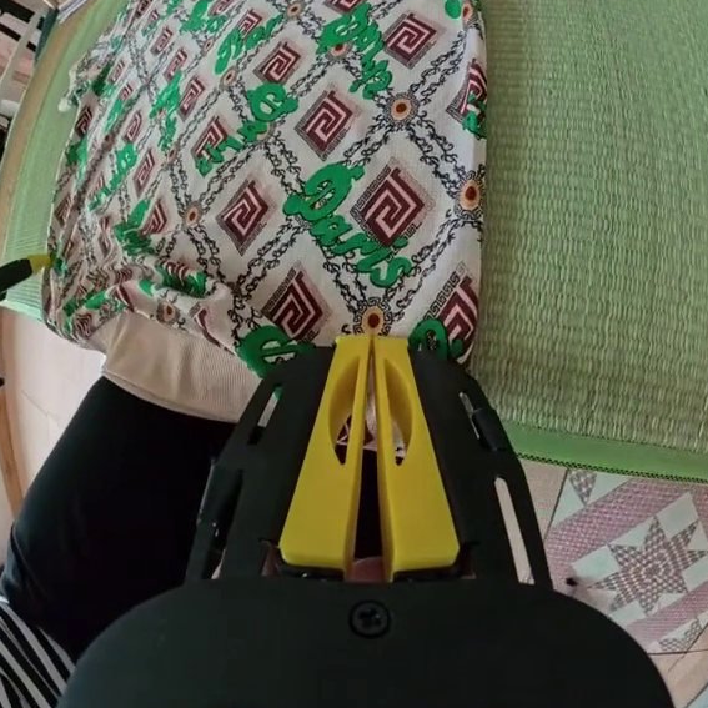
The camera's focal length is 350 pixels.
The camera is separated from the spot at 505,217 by fifteen centimetres.
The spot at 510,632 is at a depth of four centimetres.
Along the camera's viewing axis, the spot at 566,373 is fifteen centimetres out.
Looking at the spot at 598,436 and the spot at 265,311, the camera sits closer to the spot at 598,436.
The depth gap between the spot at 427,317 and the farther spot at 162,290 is five centimetres.
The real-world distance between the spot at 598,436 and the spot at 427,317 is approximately ten centimetres.
